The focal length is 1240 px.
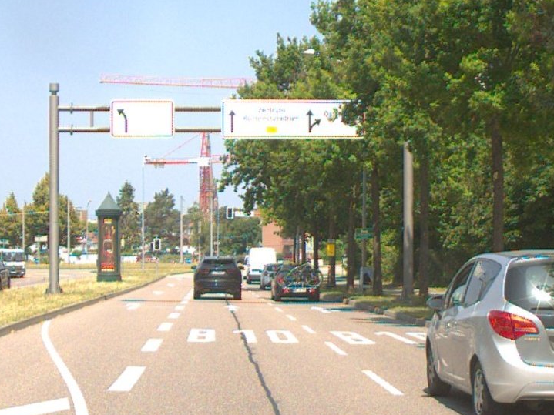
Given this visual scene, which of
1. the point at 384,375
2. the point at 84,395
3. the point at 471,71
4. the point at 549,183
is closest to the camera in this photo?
the point at 84,395

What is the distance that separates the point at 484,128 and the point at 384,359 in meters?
11.6

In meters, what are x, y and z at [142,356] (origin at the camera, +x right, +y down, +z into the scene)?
(-2.11, 2.22, 19.35)

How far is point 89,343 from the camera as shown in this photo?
21845 mm

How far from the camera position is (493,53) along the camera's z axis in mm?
27044

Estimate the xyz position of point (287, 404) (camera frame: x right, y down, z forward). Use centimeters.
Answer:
(12, 201, 1329)

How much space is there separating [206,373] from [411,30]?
44.9ft

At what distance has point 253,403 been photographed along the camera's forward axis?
42.9 ft

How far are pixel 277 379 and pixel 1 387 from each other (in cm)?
350

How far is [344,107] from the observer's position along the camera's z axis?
3880 cm

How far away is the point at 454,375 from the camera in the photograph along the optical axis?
13.2 m

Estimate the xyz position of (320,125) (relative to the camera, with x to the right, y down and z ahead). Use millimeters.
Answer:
(1539, -2738, 43573)

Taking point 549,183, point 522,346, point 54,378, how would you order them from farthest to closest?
point 549,183 → point 54,378 → point 522,346

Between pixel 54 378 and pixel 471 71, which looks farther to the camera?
pixel 471 71

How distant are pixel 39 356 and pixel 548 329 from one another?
34.9 feet

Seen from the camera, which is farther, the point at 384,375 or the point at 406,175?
the point at 406,175

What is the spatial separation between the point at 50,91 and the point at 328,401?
103ft

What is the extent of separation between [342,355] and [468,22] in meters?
11.6

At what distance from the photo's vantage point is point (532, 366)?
1044 cm

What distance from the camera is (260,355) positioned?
1984 centimetres

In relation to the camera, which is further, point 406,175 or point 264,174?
point 264,174

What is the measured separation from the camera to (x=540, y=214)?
52.9m

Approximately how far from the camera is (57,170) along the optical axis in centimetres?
4324
